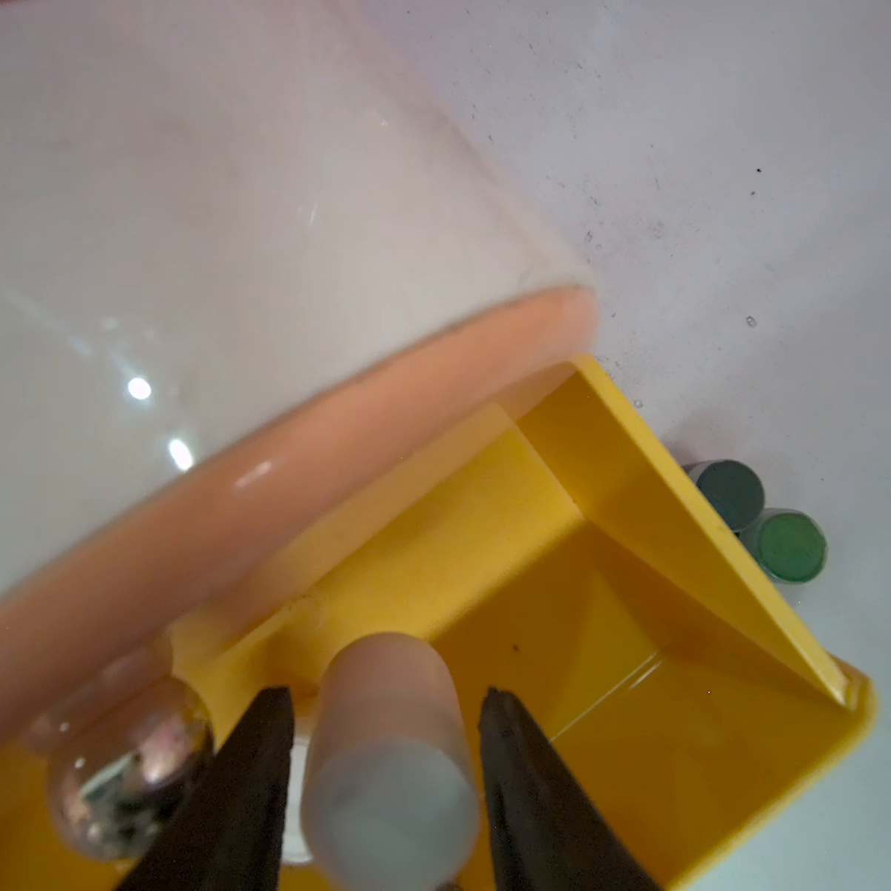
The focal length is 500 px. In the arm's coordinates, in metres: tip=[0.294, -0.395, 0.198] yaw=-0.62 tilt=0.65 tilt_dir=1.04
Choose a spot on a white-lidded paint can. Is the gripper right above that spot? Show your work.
White-lidded paint can: at (387, 802)
Where the gripper would land: (384, 718)
Gap right in the picture ≈ 0.002 m
Gap up in the picture ≈ -0.006 m
Picture right, in the arm's axes = (cos(yaw), sin(yaw)) = (cos(-0.62), sin(-0.62)) = (0.814, -0.581)
Picture up, in the arm's axes = (-sin(yaw), cos(yaw)) = (0.581, 0.814)
Move = gap right · picture right + gap up · picture up = 0.002 · (0.814, -0.581) + (-0.006) · (0.581, 0.814) = (-0.002, -0.006) m
Target = tip + move = (0.294, -0.395) + (-0.002, -0.006) = (0.292, -0.401) m
Length of the move = √((-0.002)² + (-0.006)²) = 0.006 m
Lined up (within 0.02 m)? 0.006 < 0.02, so yes
